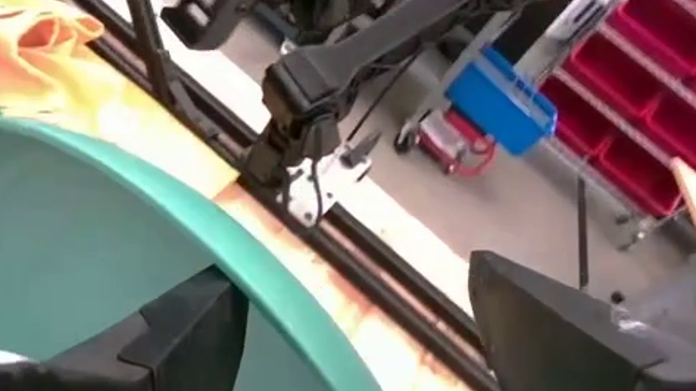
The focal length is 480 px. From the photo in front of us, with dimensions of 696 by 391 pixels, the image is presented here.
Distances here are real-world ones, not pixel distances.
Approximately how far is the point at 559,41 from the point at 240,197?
11.622 ft

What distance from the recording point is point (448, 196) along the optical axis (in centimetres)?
250.1

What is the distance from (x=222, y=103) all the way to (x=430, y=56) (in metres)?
2.134

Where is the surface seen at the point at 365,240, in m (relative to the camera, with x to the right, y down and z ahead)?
(0.019, 0.052, 0.555)

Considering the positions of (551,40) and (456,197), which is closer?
(456,197)

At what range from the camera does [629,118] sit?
3.066m

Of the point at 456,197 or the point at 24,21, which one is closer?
the point at 24,21

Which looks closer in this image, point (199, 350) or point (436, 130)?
point (199, 350)

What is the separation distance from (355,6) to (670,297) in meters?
2.297

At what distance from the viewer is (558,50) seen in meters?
3.380

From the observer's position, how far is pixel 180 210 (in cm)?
9.1

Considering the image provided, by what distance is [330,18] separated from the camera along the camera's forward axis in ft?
1.155

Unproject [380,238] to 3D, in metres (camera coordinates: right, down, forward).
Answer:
(0.037, 0.052, 0.570)

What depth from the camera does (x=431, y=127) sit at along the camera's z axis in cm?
256.5

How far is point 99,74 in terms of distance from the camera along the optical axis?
1.461 feet

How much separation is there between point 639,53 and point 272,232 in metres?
3.140

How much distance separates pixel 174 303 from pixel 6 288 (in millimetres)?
110

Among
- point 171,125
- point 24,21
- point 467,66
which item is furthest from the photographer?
point 467,66

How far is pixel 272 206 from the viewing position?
514 millimetres

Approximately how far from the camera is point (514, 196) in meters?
2.950

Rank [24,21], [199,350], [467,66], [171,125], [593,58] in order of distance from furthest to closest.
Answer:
1. [593,58]
2. [467,66]
3. [171,125]
4. [24,21]
5. [199,350]

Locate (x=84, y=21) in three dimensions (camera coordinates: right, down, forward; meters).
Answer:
(-0.277, -0.183, 0.469)

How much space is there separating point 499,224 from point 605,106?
3.896ft
